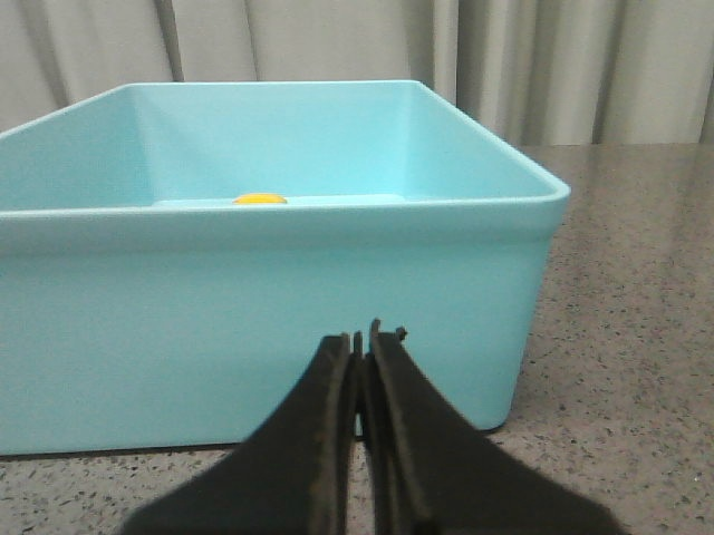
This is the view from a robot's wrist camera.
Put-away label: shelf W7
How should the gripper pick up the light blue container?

Grip its rim and keep it level.

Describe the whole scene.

A pale blue open container stands on a speckled brownish surface, and the top of a yellow-orange object shows above its near rim. Pale, curtain-like folds hang in the background. Dark, blurry gripper fingers reach in from the bottom of the view.

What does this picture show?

A light blue open-topped container sits on a speckled brown surface, with a small part of something yellow-orange visible inside it and dark gripper fingers in front.

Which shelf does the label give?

Shelf W7

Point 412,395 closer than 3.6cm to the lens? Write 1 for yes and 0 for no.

0

